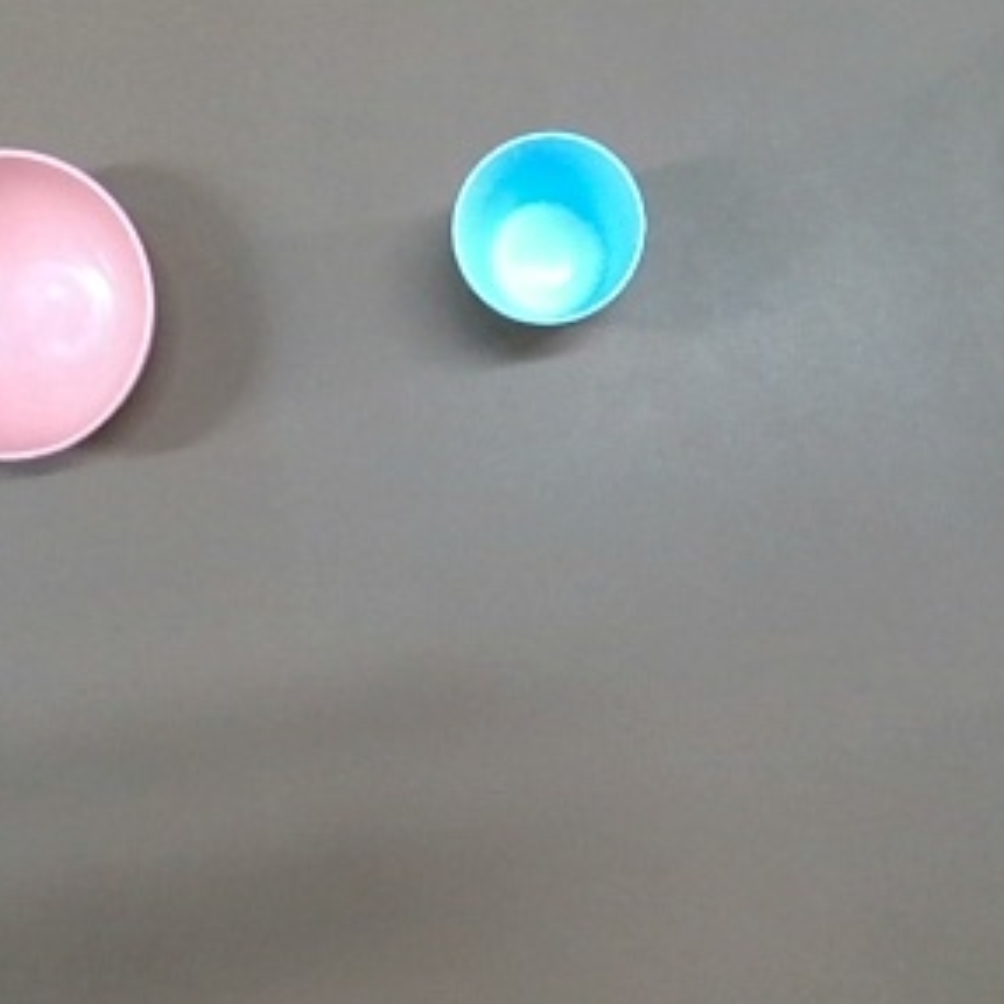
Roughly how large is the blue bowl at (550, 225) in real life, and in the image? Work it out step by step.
Physical size: about 8.1 cm
Edge pixels: (453, 229), (645, 229)
Size in pixels = 645 - 453 = 192 px
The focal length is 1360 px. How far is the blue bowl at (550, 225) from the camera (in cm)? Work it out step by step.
Depth = focal length * physical size / size in pixels = 1360 * 8.1 / 192 = 57.4 cm
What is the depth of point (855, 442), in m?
0.61
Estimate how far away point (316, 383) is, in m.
0.63
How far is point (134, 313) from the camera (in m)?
0.61
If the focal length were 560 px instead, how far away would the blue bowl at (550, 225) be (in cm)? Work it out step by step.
Depth = focal length * physical size / size in pixels = 560 * 8.1 / 192 = 23.6 cm
